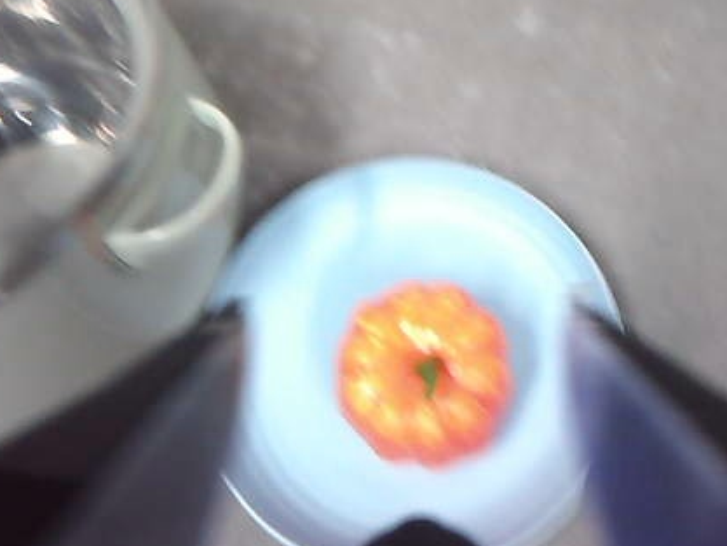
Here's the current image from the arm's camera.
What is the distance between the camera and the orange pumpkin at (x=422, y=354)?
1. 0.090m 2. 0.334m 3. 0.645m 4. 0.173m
2
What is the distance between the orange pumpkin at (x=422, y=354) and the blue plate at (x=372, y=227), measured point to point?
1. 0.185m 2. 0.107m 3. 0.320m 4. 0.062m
2
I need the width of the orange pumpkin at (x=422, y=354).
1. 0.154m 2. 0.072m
2
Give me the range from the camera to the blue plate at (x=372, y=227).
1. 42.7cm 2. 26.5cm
1
